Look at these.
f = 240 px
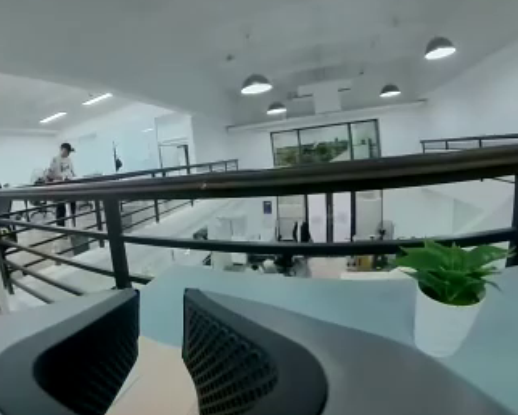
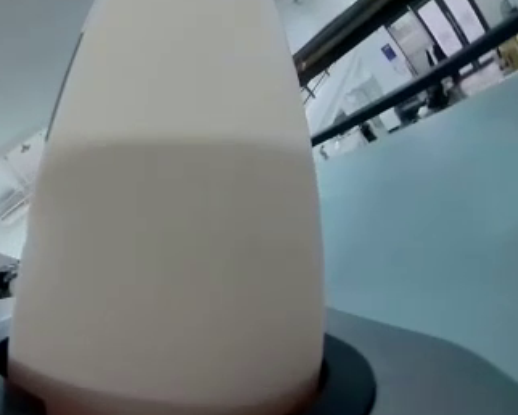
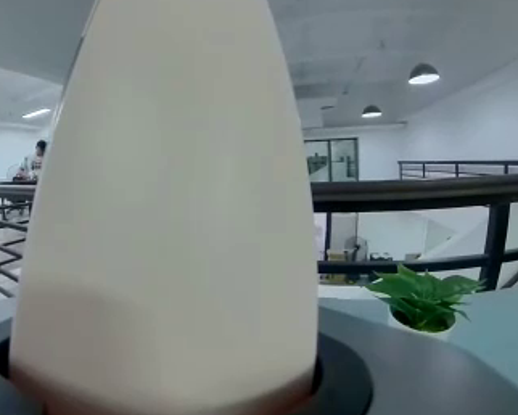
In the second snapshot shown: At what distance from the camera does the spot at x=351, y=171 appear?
0.57 m
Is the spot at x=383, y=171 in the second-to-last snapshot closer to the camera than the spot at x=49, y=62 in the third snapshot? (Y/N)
Y
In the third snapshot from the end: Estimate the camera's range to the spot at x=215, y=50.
3.71 m
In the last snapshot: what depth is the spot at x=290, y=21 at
3.25 m
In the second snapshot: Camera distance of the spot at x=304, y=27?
4.89 m
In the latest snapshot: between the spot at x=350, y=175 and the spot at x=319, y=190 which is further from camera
the spot at x=350, y=175
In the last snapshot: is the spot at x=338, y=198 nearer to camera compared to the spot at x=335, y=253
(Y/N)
Y
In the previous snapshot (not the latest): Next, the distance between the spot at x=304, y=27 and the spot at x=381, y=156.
5.85 m
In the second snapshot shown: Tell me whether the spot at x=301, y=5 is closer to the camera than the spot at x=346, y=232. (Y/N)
N
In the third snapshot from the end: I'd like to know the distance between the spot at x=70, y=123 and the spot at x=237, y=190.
5.64 m
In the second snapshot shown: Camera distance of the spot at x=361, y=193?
0.49 m
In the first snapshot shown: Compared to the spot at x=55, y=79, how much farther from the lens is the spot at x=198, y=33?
1.42 m
